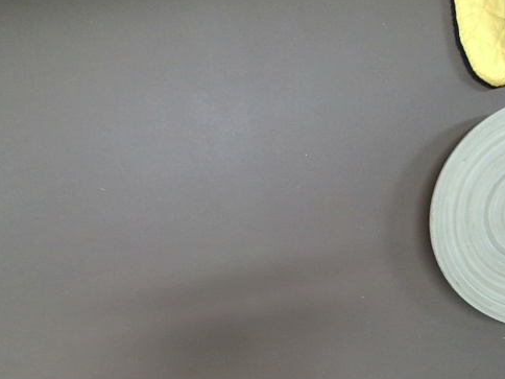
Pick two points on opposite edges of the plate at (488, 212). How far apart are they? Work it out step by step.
Real span: about 26.3 cm
Edges: (488, 117), (488, 315)
Span in the image = 315 - 117 = 198 px
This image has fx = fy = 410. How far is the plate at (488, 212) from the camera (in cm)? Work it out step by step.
Depth = focal length * real span / span in the image = 410 * 26.3 / 198 = 54.5 cm
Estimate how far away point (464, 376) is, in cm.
57.7
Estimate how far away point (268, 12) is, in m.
0.520
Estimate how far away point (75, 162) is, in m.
0.552
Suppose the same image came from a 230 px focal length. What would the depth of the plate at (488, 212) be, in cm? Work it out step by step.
Depth = focal length * real span / span in the image = 230 * 26.3 / 198 = 30.6 cm
